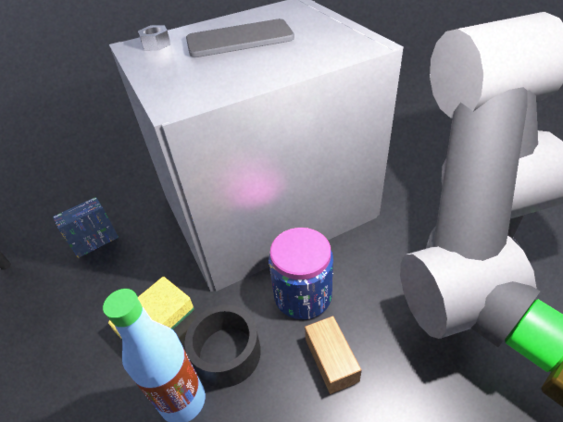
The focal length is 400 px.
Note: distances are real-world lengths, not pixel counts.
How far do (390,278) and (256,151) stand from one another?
0.30 metres

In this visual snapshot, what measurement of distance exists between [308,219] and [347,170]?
99 mm

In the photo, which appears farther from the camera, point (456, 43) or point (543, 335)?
point (456, 43)

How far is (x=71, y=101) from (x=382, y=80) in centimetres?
94.9

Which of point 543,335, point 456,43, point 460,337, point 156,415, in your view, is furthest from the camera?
point 460,337

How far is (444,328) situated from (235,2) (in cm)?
157.6

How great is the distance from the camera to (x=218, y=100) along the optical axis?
1.500ft

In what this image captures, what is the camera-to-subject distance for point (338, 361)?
0.51m

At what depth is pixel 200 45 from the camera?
1.805ft

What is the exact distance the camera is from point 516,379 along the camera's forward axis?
51.6 cm

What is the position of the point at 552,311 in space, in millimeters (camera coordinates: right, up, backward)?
(293, -109, -438)

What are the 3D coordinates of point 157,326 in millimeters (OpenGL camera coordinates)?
(-127, -118, -413)

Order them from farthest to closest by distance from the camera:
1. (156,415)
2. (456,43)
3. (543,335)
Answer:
(156,415) > (456,43) > (543,335)

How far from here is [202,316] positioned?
559 millimetres

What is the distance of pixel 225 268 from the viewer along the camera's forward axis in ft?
2.03

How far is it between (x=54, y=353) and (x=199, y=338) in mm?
220

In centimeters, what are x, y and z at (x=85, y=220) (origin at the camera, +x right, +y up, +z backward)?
(-33.2, -1.6, -68.2)

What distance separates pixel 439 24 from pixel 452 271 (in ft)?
3.80

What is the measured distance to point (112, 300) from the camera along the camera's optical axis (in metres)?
0.37

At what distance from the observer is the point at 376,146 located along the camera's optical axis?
24.05 inches

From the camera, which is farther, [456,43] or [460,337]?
[460,337]

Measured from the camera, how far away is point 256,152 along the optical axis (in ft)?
1.67

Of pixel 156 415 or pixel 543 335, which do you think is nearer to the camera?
pixel 543 335
